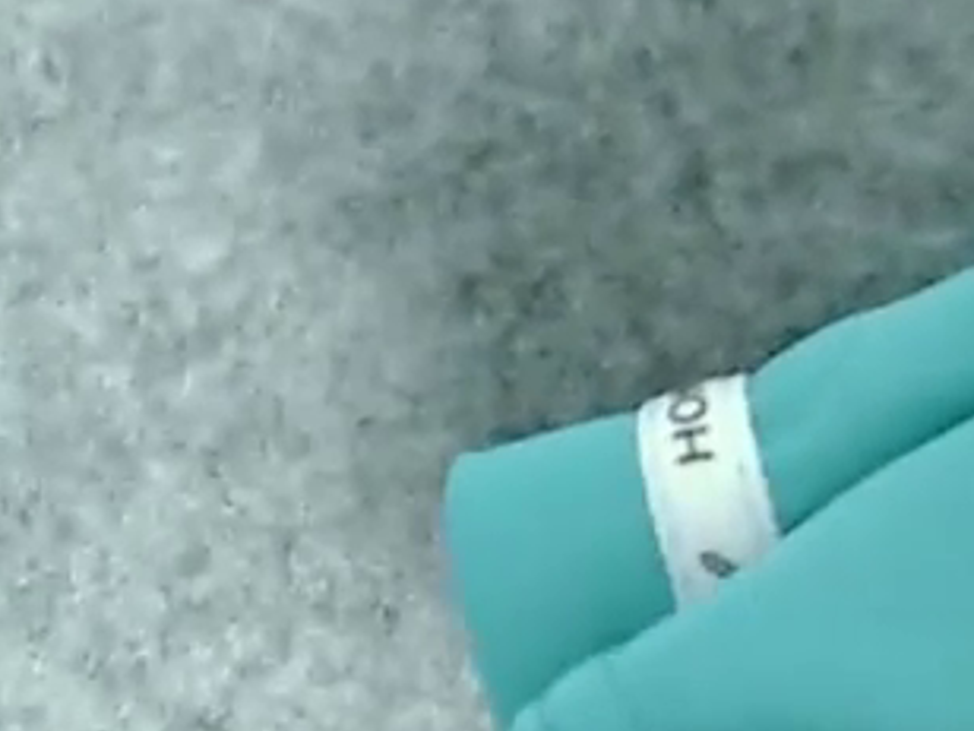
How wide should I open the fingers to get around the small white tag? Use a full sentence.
Edge to edge, the small white tag spans 1.0cm.
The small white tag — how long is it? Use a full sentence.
In the real world, the longest dimension of the small white tag is about 1.6cm.
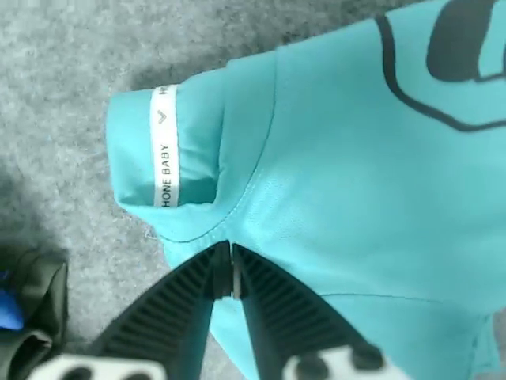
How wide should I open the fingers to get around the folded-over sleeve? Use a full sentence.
Edge to edge, the folded-over sleeve spans 6.6cm.
